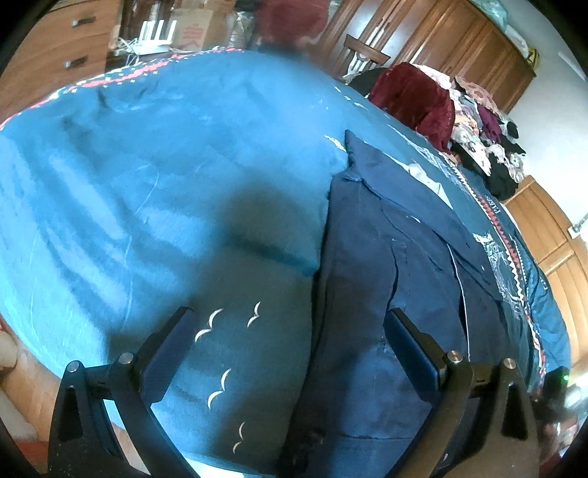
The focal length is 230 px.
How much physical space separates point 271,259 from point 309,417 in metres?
0.105

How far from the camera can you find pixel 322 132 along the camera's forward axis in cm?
36.0

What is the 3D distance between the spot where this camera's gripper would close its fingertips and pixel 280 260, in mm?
37

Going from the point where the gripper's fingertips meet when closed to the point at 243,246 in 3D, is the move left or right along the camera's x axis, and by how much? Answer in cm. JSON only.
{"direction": "left", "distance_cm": 3.3}

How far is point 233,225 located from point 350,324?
0.108 m

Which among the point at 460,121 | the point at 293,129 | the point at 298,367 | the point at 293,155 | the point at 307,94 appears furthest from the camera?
the point at 460,121

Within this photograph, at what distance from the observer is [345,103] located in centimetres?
62.3

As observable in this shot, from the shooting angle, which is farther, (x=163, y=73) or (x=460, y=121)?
(x=460, y=121)

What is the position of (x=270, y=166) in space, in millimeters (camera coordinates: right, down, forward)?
(-22, -79, 218)

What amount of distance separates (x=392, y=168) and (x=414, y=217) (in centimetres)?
14.5

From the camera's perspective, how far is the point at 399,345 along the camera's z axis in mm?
85

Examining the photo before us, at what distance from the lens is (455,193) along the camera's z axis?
66.7 cm

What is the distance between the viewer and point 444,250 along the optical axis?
1.046ft

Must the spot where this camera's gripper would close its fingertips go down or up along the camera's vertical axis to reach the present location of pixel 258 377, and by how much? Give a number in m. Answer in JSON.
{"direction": "down", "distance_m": 0.036}

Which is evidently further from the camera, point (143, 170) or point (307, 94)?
point (307, 94)

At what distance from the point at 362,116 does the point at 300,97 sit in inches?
11.76

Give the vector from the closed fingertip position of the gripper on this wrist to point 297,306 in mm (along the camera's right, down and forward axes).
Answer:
(3, 5, 12)

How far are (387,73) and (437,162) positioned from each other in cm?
86.6

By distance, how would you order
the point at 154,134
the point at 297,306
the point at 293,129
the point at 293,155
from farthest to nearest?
the point at 293,129, the point at 293,155, the point at 154,134, the point at 297,306

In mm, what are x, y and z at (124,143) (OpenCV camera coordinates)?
(-152, -92, 147)

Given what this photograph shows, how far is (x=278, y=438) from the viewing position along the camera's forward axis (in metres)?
0.088

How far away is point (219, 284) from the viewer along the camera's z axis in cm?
12.6

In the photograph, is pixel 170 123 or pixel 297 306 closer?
pixel 297 306

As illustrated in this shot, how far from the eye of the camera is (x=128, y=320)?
0.088 meters

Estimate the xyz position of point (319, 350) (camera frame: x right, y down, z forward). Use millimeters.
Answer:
(17, 65, 128)

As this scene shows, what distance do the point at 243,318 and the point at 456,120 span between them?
6.515 ft

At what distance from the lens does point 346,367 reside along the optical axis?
0.409 ft
